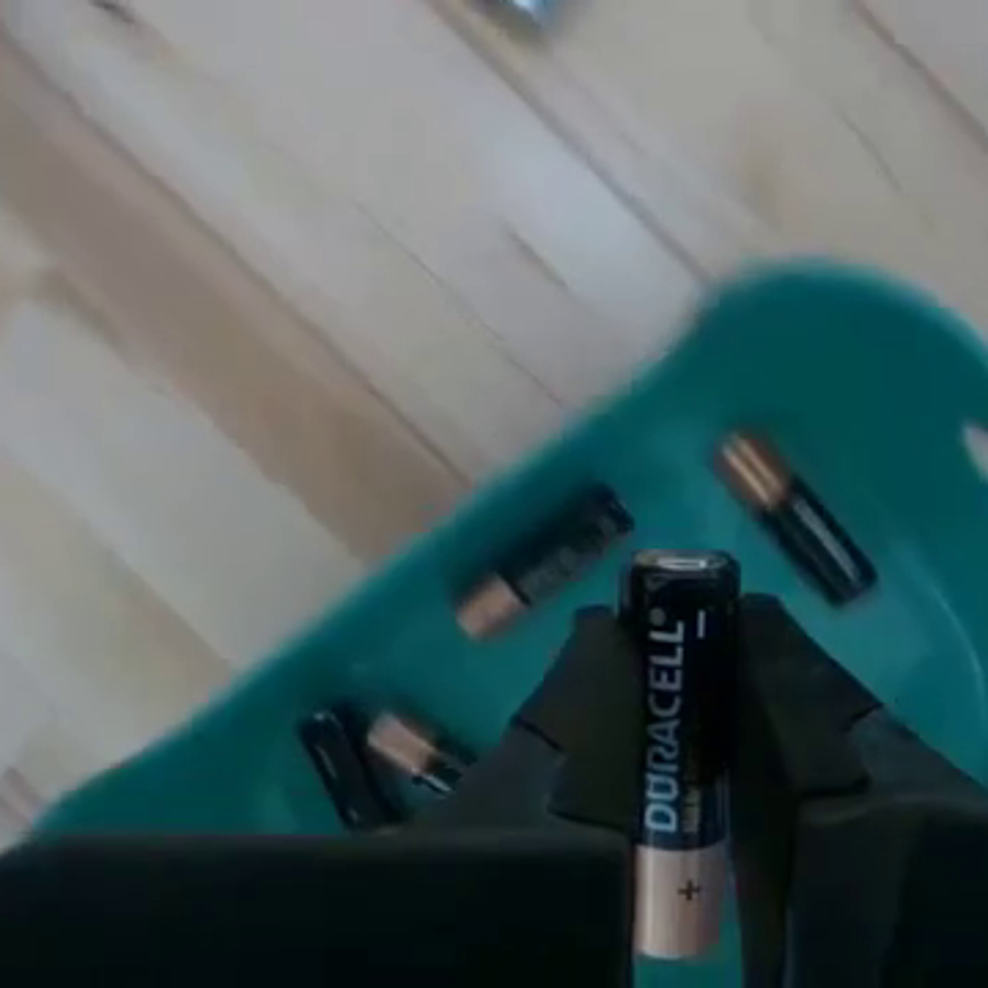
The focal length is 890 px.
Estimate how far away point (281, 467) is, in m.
0.234
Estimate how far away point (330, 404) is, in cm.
23.2
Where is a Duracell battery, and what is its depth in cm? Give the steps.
Position in the image: (583, 531)
Edge pixels: (465, 626), (616, 503)
Apparent span = sqrt((616 - 465)^2 + (626 - 503)^2) = 195 px
Real span: about 4.8 cm
Depth = focal length * real span / apparent span = 890 * 4.8 / 195 = 21.9 cm
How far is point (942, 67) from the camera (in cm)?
21.4
